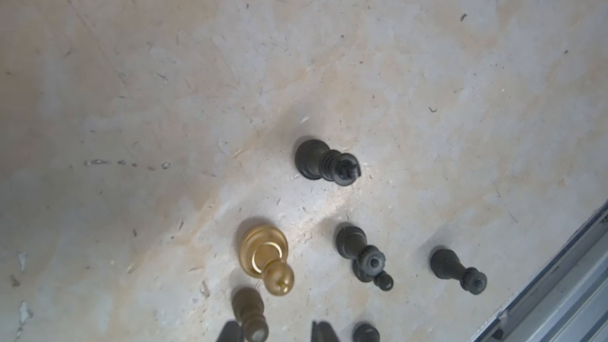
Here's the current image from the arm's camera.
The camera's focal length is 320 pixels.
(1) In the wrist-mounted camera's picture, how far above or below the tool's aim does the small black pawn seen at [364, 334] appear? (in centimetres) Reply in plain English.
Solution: It's 7.9cm down.
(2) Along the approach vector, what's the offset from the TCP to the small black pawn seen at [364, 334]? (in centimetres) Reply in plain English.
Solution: Around 5.3cm forward.
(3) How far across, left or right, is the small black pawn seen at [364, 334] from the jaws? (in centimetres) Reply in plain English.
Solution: Estimate: 5.4cm to the right.
